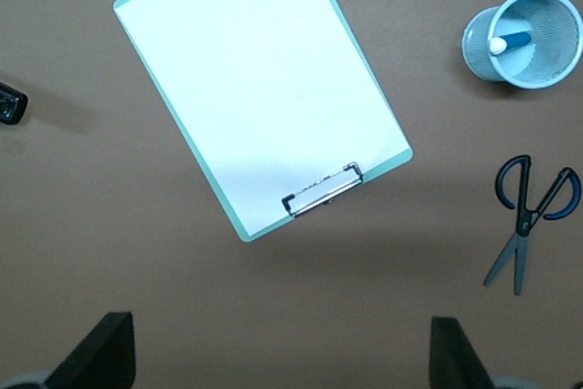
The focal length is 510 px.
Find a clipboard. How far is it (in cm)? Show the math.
Position in the image: (243, 38)
Opposite edges: (176, 123), (351, 31)
Size in pixels = sqrt((351 - 176)^2 + (123 - 31)^2) = 198 px
Physical size: about 22.2 cm
Distance from the camera = focal length * physical size / size in pixels = 510 * 22.2 / 198 = 57.2 cm
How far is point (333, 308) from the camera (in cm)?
59.6
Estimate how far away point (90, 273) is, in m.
0.597
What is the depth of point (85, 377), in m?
0.118
